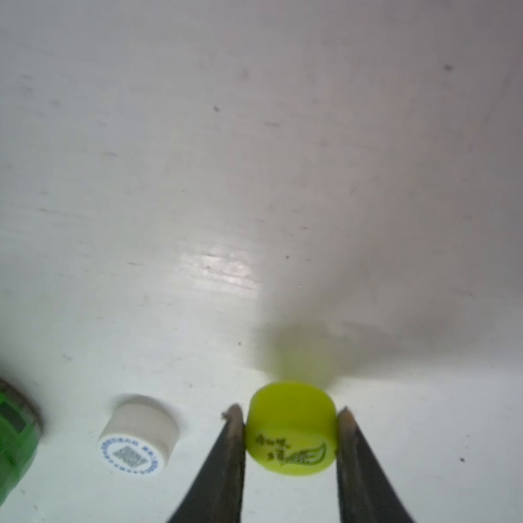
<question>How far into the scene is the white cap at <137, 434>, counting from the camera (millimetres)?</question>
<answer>Looks like 116 millimetres.</answer>
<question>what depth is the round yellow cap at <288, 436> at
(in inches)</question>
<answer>Close to 3.4 inches.</answer>
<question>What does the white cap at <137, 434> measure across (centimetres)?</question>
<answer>The white cap at <137, 434>: about 2.9 centimetres.</answer>
